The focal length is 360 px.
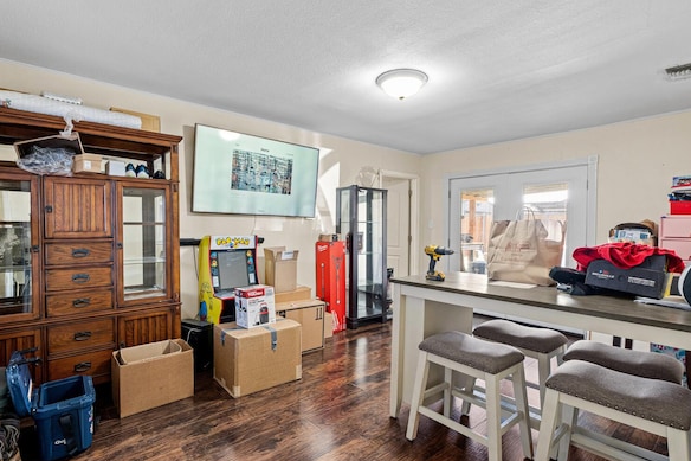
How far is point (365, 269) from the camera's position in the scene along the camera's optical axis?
4.72 m

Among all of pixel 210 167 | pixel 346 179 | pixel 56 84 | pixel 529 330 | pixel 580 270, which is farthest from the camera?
pixel 346 179

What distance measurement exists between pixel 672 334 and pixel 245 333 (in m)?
2.42

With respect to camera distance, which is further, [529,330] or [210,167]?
[210,167]

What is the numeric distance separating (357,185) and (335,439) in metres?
3.17

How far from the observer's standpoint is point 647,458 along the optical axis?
1.73 m

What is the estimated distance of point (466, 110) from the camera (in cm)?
358

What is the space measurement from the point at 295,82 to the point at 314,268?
2222 millimetres

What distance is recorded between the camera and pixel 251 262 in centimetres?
349

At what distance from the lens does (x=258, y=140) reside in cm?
375

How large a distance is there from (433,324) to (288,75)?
6.94 feet

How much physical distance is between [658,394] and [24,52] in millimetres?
3948

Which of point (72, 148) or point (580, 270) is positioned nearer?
point (580, 270)

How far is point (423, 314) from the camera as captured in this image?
7.19 ft

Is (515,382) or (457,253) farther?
(457,253)

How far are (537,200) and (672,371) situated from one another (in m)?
3.21

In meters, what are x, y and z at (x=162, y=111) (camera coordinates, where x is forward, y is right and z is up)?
(3.24, -1.68, 1.08)

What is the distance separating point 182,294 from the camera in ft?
11.0

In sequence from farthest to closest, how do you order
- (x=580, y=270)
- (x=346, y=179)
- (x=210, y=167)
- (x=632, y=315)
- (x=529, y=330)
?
(x=346, y=179) > (x=210, y=167) > (x=529, y=330) > (x=580, y=270) > (x=632, y=315)

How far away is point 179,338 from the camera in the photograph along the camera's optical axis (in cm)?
287

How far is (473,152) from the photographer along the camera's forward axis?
16.9ft

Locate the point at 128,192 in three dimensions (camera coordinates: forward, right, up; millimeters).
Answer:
(2754, -1697, 295)

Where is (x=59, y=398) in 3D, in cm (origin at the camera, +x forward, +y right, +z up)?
(215, -175, -103)
